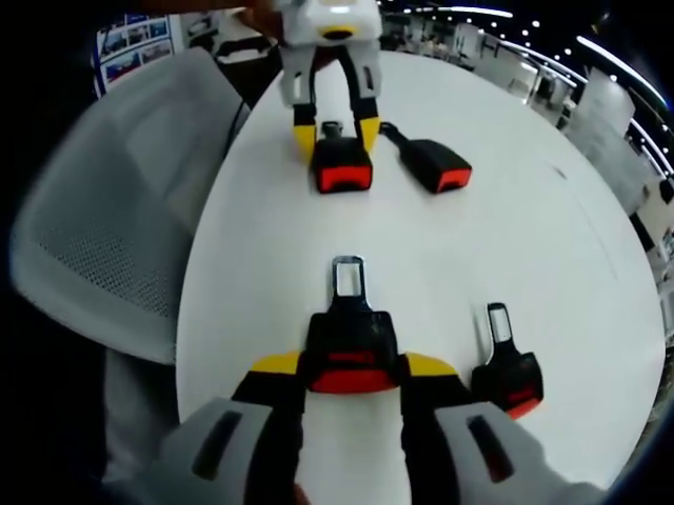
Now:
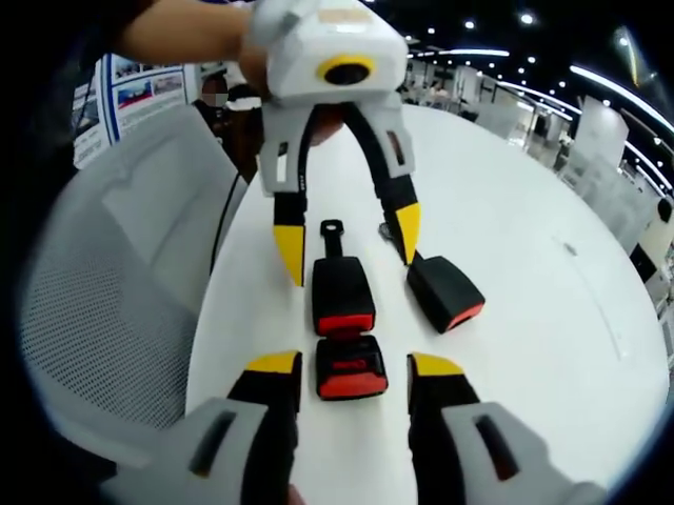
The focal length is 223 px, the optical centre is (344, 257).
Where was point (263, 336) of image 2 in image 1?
[270, 199]
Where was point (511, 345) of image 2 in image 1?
[504, 219]
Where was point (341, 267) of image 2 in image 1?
[340, 144]
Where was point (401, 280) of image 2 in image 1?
[395, 159]
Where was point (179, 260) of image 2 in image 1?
[193, 159]
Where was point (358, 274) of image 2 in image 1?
[355, 143]
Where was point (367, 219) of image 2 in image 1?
hidden
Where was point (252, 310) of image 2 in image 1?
[260, 184]
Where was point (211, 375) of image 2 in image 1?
[218, 239]
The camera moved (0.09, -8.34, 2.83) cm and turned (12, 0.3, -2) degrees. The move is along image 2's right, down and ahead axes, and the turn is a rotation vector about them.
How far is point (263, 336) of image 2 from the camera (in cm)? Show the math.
Same point in image 1: (270, 199)
Lens distortion: too large to triangulate
Estimated depth ≈ 17.8 cm
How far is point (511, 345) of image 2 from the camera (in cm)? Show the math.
Same point in image 1: (504, 219)
Lens distortion: too large to triangulate
Estimated depth ≈ 16.6 cm
